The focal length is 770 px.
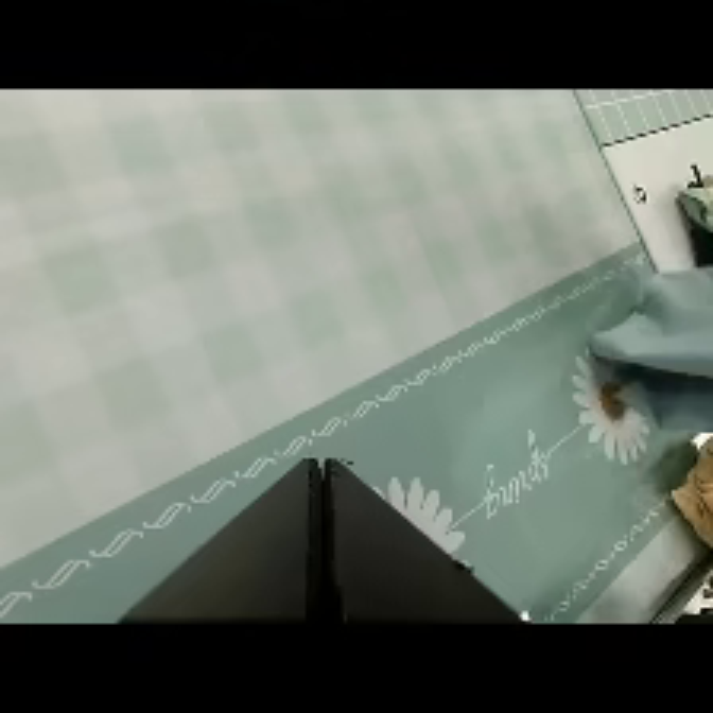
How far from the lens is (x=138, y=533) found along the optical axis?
0.449 m

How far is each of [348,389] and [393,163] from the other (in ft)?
0.694

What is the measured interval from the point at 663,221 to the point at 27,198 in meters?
0.696

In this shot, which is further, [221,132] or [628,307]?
[628,307]

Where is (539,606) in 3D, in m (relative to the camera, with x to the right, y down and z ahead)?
(0.165, 0.189, 0.609)

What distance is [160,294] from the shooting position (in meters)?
0.496

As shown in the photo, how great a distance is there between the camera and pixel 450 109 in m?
0.707

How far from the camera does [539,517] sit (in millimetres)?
634

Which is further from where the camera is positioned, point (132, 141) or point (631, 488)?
point (631, 488)

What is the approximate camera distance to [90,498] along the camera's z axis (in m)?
0.439

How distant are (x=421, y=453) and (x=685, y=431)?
0.356 meters

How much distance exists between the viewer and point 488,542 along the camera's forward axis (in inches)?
23.50

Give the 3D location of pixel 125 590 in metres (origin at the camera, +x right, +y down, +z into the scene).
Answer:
(-0.118, 0.127, 0.437)

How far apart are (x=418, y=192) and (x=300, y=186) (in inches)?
4.78

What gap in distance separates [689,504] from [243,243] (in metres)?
0.496

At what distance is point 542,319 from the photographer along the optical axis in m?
0.705

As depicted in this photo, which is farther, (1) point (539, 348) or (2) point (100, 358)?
(1) point (539, 348)

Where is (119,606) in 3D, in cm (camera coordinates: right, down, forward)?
(-12.0, 13.4, 43.2)

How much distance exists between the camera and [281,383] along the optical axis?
0.530 meters

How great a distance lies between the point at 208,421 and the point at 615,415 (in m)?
0.421

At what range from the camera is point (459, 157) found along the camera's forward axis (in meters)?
0.698
